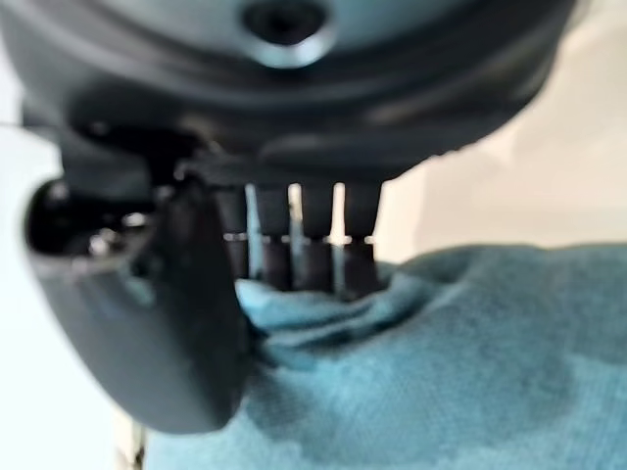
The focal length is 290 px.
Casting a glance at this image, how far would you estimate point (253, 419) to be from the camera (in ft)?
0.357

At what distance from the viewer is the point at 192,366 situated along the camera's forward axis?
0.274ft

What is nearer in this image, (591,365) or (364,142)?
(364,142)

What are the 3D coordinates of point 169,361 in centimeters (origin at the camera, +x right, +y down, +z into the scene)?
(-3.8, 3.1, 7.9)

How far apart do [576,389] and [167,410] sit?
13.6cm

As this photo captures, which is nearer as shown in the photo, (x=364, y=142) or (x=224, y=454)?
(x=364, y=142)

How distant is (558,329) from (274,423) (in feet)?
0.379

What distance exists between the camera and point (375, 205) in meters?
0.119

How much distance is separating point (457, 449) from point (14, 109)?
1.234 m

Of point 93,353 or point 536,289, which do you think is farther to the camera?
point 536,289

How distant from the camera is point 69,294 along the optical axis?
0.061 meters

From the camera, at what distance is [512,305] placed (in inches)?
4.88

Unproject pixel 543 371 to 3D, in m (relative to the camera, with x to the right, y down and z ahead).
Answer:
(0.083, 0.045, 0.106)

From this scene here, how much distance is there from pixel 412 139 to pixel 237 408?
104 mm

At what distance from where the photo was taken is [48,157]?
836 millimetres

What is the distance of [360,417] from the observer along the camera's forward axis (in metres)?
0.110

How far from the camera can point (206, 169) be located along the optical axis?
71 millimetres
